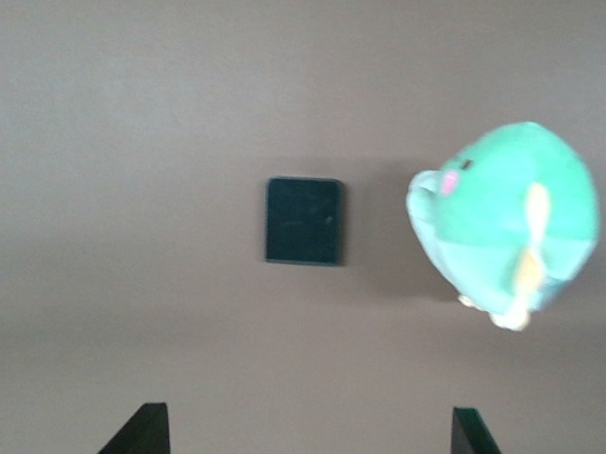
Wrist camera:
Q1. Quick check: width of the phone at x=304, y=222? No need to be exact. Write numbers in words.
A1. Eight centimetres.

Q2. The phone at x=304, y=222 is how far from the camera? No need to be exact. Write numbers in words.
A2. Forty-seven centimetres.

